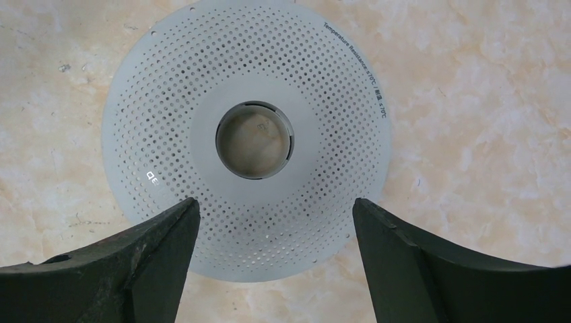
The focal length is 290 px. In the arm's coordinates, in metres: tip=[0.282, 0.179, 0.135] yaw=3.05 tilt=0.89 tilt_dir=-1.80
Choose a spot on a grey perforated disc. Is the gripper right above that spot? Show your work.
Grey perforated disc: pixel (323, 87)
Going straight down, the gripper lands at: (265, 193)
Error right in the image ~ 0.039 m
Error up in the image ~ 0.075 m
Image right, in the arm's axes = (cos(yaw), sin(yaw)) = (cos(3.05), sin(3.05)) = (-0.996, 0.091)
Image up, in the arm's axes = (-sin(yaw), cos(yaw)) = (-0.091, -0.996)
Move = error right * image right + error up * image up = 0.039 * (-0.996, 0.091) + 0.075 * (-0.091, -0.996) = (-0.046, -0.071) m
Target = tip + move = (0.282, 0.179) + (-0.046, -0.071) = (0.236, 0.108) m
Length of the move = sqrt((-0.046)**2 + (-0.071)**2) = 0.085 m
Lined up (within 0.02 m)? 0.085 >= 0.02, so no
